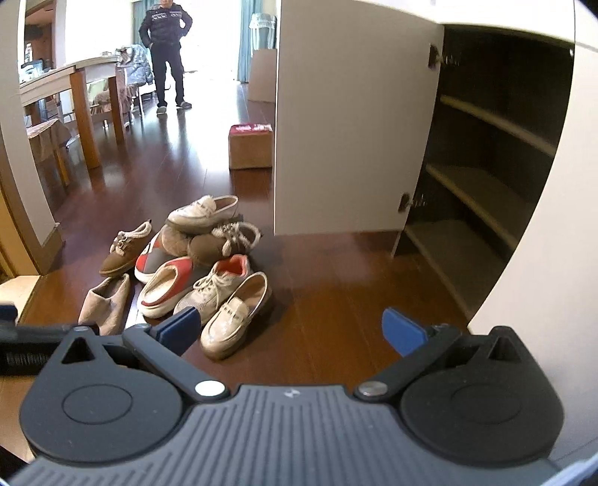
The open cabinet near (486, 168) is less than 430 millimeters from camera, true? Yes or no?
no

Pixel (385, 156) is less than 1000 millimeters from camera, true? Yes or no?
yes

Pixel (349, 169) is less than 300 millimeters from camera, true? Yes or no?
no

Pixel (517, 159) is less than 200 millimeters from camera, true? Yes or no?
no

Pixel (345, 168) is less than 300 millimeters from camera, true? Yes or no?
no

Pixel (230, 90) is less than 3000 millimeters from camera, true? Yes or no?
no

